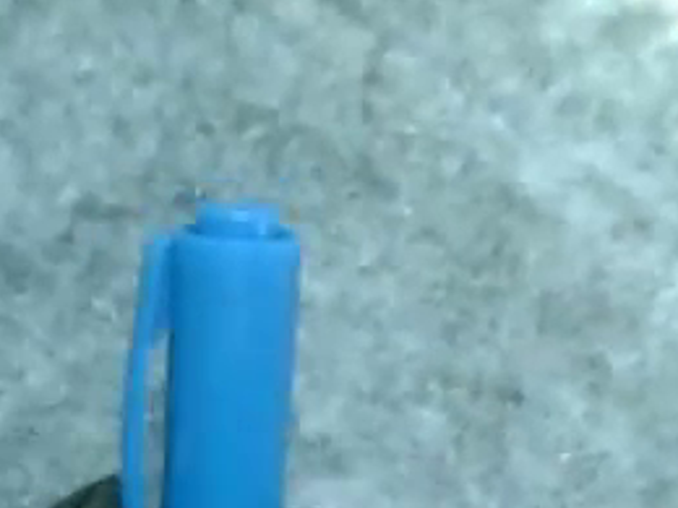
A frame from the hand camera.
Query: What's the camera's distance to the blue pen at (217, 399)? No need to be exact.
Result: Its depth is about 12 centimetres.
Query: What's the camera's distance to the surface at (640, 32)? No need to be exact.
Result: Its depth is about 13 centimetres.
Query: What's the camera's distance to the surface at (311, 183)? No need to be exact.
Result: Its depth is about 14 centimetres.
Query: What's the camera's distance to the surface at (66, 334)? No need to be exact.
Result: Its depth is about 14 centimetres.
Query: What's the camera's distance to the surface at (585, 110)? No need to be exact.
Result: Its depth is about 14 centimetres.
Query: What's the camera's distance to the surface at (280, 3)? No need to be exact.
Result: Its depth is about 13 centimetres.
